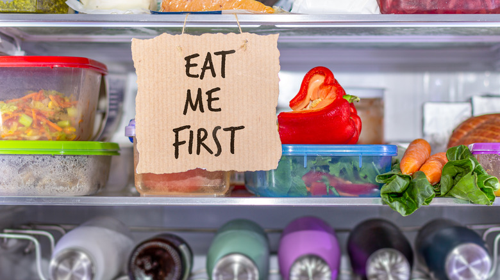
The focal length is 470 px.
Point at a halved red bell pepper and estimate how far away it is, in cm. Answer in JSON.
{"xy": [320, 112], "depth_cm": 50.5}
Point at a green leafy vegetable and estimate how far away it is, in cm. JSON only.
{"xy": [405, 190], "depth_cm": 48.1}
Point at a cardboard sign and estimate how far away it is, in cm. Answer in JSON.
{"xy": [206, 102], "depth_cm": 48.8}
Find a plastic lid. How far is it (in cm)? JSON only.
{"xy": [338, 149], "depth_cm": 49.5}
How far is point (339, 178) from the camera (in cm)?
50.1
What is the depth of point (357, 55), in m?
0.675
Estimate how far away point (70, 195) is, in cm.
50.5
